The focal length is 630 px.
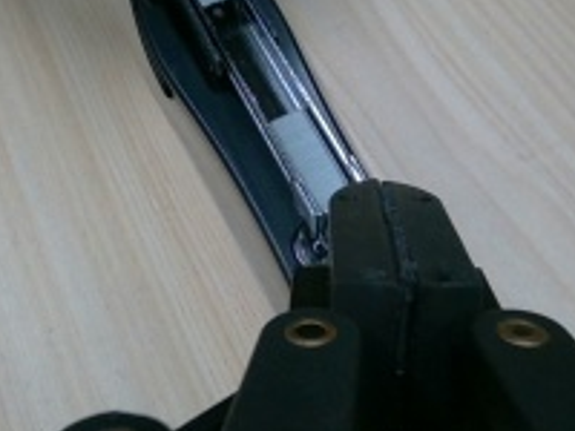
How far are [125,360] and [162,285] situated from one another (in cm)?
2.6

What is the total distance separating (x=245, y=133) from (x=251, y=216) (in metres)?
0.029

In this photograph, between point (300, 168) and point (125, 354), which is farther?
point (125, 354)

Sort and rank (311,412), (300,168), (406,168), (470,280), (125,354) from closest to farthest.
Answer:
(311,412), (470,280), (300,168), (125,354), (406,168)

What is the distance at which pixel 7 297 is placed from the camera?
0.211m

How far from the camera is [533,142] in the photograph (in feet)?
0.731

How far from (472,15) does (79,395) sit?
20.0cm

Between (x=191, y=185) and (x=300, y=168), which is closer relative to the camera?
(x=300, y=168)

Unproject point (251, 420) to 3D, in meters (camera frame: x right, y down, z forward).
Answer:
(-0.003, 0.020, 0.061)

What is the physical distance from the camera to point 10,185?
0.228 meters

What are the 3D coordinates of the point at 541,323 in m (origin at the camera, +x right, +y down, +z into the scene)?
(0.031, 0.013, 0.075)

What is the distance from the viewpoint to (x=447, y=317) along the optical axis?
0.082m

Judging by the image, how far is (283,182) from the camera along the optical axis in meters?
0.204

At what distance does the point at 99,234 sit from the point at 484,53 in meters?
0.159

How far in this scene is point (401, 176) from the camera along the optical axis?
0.220m

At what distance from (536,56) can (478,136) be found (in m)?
0.045

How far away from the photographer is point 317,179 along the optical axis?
174 mm

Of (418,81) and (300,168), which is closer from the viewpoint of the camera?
(300,168)

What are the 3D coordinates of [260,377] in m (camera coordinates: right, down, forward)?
(-0.003, 0.017, 0.067)

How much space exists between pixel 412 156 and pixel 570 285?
69 millimetres

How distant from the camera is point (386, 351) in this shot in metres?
0.085

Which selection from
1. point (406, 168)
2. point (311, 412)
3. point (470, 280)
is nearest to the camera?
point (311, 412)

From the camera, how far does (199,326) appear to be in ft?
0.667
